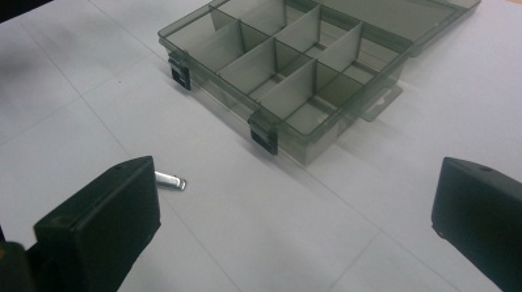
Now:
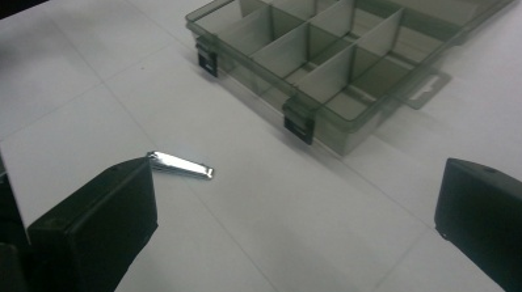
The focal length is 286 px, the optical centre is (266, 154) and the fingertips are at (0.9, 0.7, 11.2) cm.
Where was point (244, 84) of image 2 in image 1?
[216, 97]
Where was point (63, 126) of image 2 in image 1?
[43, 141]
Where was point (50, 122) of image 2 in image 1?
[30, 137]
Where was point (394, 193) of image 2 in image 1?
[351, 199]
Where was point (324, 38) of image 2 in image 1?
[289, 52]
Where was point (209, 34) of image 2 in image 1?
[180, 50]
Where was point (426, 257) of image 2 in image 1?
[377, 258]
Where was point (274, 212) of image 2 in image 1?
[242, 220]
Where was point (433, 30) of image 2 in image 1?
[390, 43]
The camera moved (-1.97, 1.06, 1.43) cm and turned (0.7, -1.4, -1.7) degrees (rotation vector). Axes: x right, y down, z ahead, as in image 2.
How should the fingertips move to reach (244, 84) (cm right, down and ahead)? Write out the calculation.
In image 1: (216, 97)
Lens distortion: small
Corrected for the turn = (216, 97) rotated by (-0.7, 1.4, 1.7) degrees = (225, 99)
Shift in x = 225 - 244 = -19 px
Pixels from centre = 225 - 266 = -41 px
Depth = (focal length * move right - pixels from centre * move ahead) / shift = (286 * (-1.97) - (-41) * 1.43) / (-19) = (-563.42 - (-58.63)) / (-19) = -504.79 / (-19) = 26.6 cm
Right of the camera = (x - centre x) * depth / focal length = (244 - 266) * 26.6 / 286 = -2.0 cm
Down from the camera = (y - centre y) * depth / focal length = (84 - 154) * 26.6 / 286 = -6.5 cm
Offset = (right, down, depth) - fingertips = (-2.0, -6.5, 26.6) - (0.9, 0.7, 11.2) = (-2.9, -7.2, 15.4) cm
Between the fingers? no
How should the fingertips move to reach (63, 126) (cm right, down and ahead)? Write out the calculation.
In image 1: (43, 141)
Lens distortion: small
Corrected for the turn = (43, 141) rotated by (-0.7, 1.4, 1.7) degrees = (55, 138)
Shift in y = 138 - 126 = 12 px
Pixels from centre = 138 - 154 = -16 px
Depth = (focal length * move down - pixels from centre * move ahead) / shift = (286 * 1.06 - (-16) * 1.43) / 12 = (303.16 - (-22.88)) / 12 = 326.04 / 12 = 27.2 cm
Right of the camera: about -19.5 cm
Down from the camera: about -2.7 cm
Offset = (right, down, depth) - fingertips = (-19.5, -2.7, 27.2) - (0.9, 0.7, 11.2) = (-20.4, -3.4, 16.0) cm
Between the fingers? no
